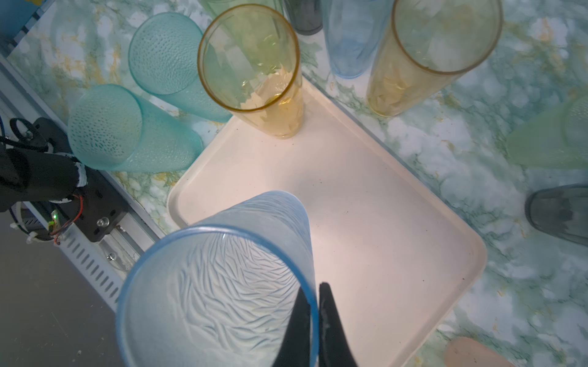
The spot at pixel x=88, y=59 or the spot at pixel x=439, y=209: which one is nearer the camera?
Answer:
The spot at pixel x=439, y=209.
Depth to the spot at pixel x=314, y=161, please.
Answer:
11.8 inches.
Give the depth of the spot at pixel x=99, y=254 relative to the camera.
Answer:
12.1 inches.
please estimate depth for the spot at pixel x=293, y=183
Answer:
11.8 inches.
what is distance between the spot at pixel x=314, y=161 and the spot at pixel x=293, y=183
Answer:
1.7 inches.
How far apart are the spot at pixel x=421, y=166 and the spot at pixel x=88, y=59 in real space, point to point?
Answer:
21.3 inches.
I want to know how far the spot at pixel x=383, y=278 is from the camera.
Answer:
11.2 inches.
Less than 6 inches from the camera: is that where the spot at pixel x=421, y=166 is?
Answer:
No.
